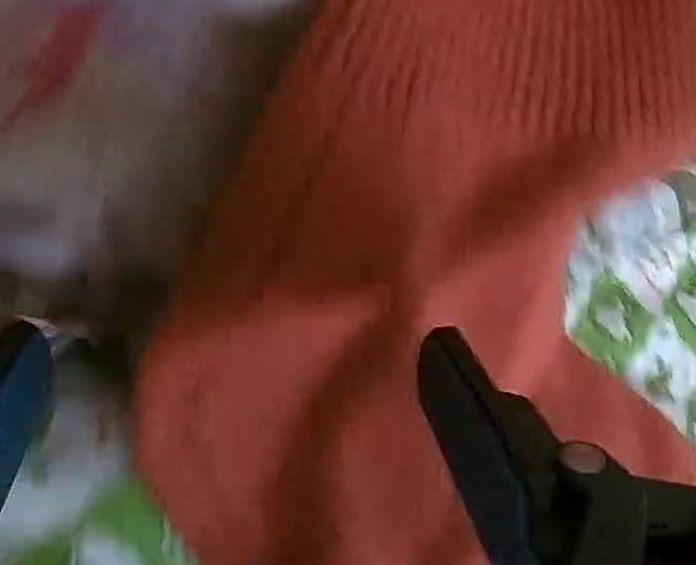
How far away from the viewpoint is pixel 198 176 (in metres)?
0.11

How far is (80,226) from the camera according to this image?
109 mm

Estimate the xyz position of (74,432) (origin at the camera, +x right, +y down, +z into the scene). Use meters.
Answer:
(-0.053, 0.032, 0.113)

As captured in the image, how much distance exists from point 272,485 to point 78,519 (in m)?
0.04

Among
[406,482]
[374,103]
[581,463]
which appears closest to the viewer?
[581,463]

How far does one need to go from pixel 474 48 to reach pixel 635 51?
35mm

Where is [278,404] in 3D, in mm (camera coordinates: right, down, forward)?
(-13, 24, 120)

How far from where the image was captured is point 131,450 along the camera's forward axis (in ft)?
0.38

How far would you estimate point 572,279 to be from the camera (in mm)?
239

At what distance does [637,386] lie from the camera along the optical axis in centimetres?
23.5

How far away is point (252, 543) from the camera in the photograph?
12.1cm

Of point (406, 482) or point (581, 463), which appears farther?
point (406, 482)

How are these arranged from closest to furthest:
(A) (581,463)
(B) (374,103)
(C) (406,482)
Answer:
(A) (581,463)
(B) (374,103)
(C) (406,482)

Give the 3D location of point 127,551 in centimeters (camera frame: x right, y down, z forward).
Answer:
(-4.1, 5.6, 11.0)

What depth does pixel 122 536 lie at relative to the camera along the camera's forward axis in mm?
111

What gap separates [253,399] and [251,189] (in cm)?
4.1

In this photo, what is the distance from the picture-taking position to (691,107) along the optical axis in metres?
0.11

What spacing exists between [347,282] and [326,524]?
53 mm

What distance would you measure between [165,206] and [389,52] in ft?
0.16

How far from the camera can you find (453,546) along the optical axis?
0.14m

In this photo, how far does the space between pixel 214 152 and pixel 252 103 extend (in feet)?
0.04

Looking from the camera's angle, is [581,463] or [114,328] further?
[114,328]

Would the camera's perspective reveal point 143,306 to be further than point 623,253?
No
